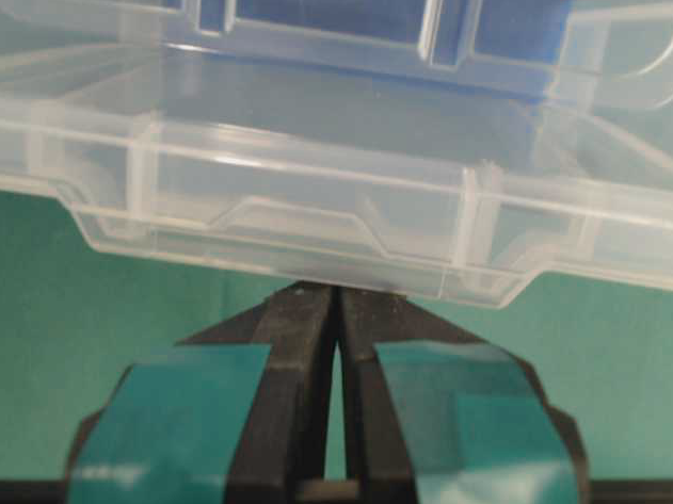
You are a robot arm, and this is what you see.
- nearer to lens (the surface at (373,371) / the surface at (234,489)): surface at (234,489)
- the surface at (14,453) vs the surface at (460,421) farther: surface at (14,453)
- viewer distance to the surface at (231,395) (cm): 7.8
